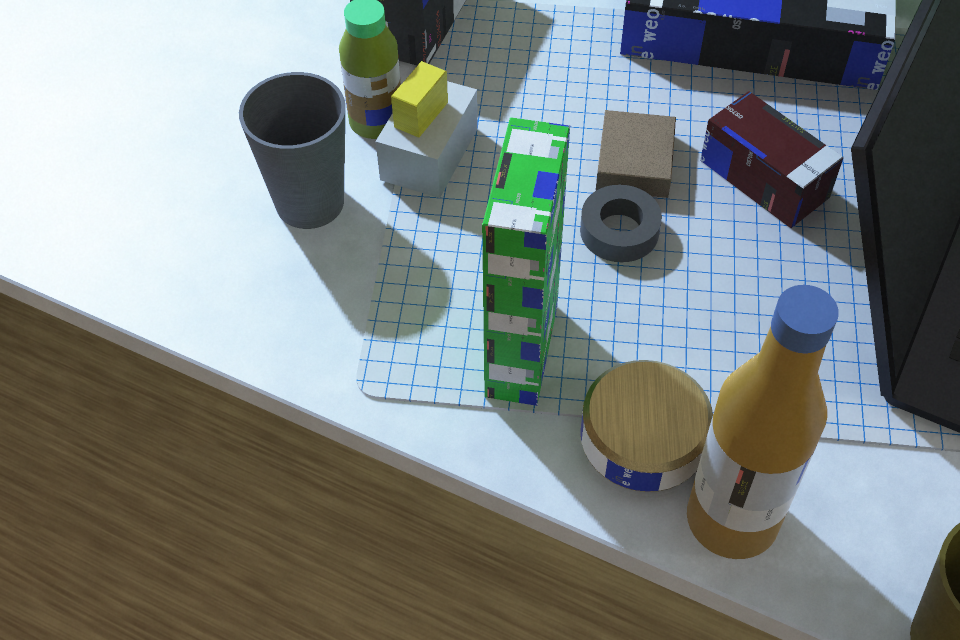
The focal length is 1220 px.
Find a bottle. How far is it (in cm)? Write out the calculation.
Location: (764, 431)
Edge pixels: (718, 399), (817, 442)
Apparent span = √((817 - 718)² + (442 - 399)²) = 108 px
Actual span ≈ 5.7 cm
Depth = focal length · actual span / apparent span = 1220 · 5.7 / 108 = 64.4 cm
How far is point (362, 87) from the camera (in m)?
0.941
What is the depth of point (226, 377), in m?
0.859
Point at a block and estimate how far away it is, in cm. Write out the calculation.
Location: (420, 99)
Edge pixels: (396, 127), (443, 70)
Apparent span = √((443 - 396)² + (127 - 70)²) = 74 px
Actual span ≈ 5.5 cm
Depth = focal length · actual span / apparent span = 1220 · 5.5 / 74 = 90.7 cm
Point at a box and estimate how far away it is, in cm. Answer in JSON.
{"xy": [523, 258], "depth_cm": 70.7}
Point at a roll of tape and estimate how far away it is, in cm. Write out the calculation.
Location: (618, 240)
Edge pixels: (581, 223), (660, 223)
Apparent span = 660 - 581 = 79 px
Actual span ≈ 5.8 cm
Depth = focal length · actual span / apparent span = 1220 · 5.8 / 79 = 89.6 cm
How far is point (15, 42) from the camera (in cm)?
105.7
